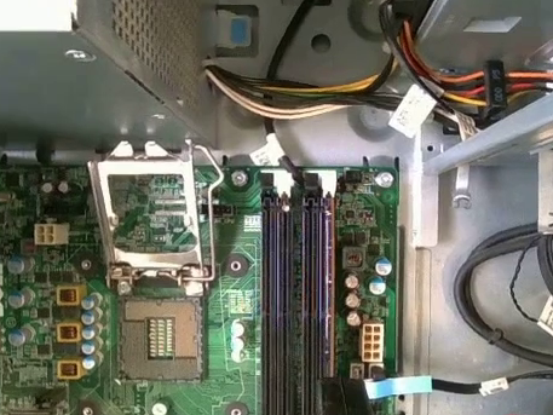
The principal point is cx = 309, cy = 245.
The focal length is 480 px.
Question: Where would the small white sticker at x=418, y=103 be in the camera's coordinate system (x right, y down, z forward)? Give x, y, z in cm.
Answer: (4.8, -6.2, 20.9)

